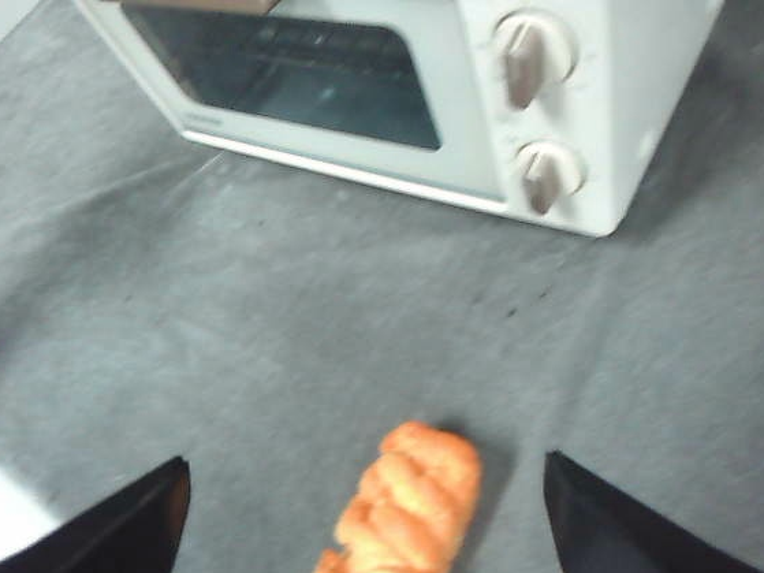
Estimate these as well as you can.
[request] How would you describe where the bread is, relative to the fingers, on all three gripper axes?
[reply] Right by 1.7 cm, down by 12.6 cm, forward by 13.9 cm
